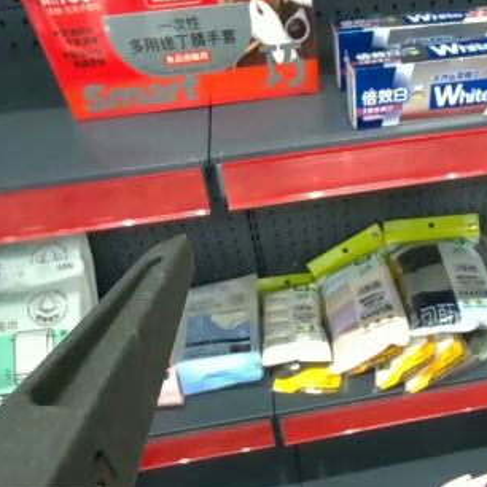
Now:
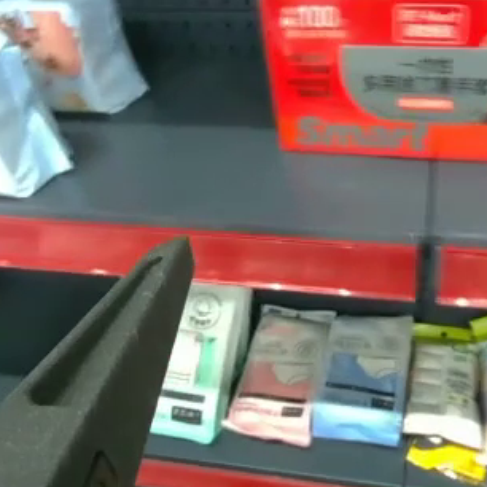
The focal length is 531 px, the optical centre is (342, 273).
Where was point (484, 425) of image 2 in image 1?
[331, 342]
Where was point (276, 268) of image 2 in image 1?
[86, 212]
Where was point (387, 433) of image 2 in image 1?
[250, 372]
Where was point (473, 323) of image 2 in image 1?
[310, 266]
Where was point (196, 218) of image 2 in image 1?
[1, 184]
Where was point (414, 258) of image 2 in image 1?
[202, 178]
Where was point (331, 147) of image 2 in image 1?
[119, 110]
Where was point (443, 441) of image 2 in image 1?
[301, 365]
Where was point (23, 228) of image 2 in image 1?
out of view
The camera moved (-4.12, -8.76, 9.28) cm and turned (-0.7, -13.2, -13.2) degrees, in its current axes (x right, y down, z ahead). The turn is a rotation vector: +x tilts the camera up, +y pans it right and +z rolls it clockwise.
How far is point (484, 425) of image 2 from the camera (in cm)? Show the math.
Match in image 1: (331, 342)
Lens distortion: small
Without the rotation = (331, 342) rotated by (0.7, 13.2, 13.2) degrees = (439, 346)
Parallax in y = 346 - 425 = -79 px
Pixels from centre = 346 - 273 = 73 px
Depth = (focal length * move down - pixels from centre * move ahead) / parallax = (531 * (-8.76) - 73 * 9.28) / (-79) = (-4651.56 - 677.44) / (-79) = -5329 / (-79) = 67.5 cm
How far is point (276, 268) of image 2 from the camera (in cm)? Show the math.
Match in image 1: (86, 212)
Lens distortion: small
Without the rotation = (86, 212) rotated by (0.7, 13.2, 13.2) degrees = (242, 171)
Parallax in y = 171 - 268 = -97 px
Pixels from centre = 171 - 273 = -102 px
Depth = (focal length * move down - pixels from centre * move ahead) / parallax = (531 * (-8.76) - (-102) * 9.28) / (-97) = (-4651.56 - (-946.56)) / (-97) = -3705 / (-97) = 38.2 cm
